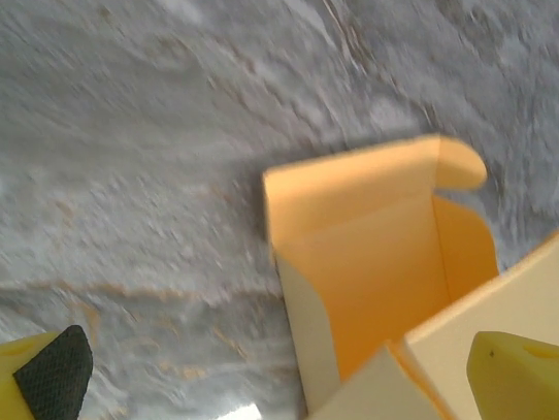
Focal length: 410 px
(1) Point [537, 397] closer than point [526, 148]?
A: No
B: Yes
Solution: B
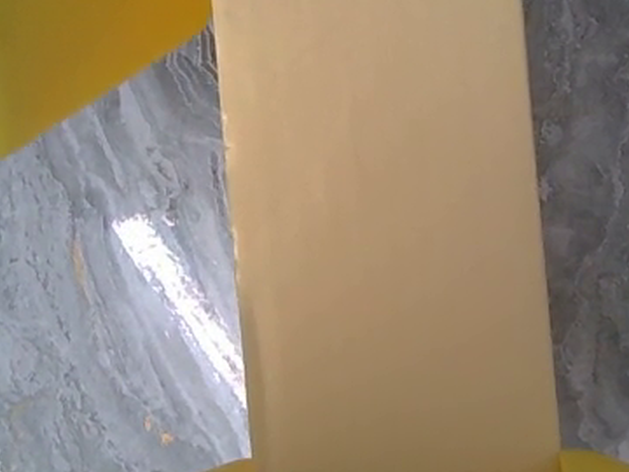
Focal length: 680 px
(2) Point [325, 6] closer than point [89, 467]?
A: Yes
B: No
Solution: A
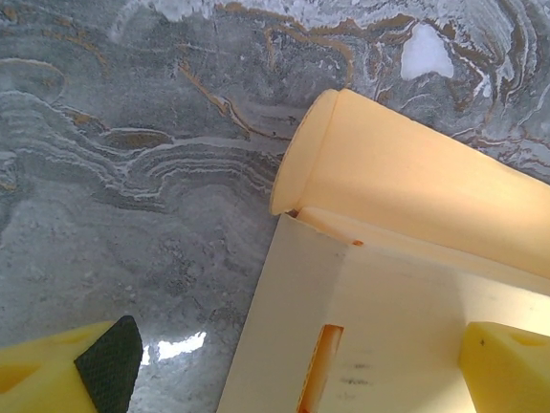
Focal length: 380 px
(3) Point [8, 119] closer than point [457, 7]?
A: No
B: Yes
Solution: B
